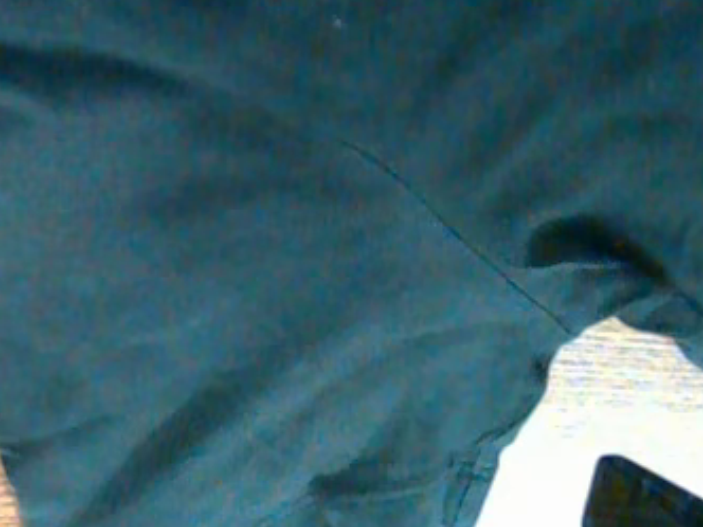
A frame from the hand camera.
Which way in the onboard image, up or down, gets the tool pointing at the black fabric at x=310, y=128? up
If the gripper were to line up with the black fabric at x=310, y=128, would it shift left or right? right
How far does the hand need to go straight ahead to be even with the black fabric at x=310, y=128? 7.2cm
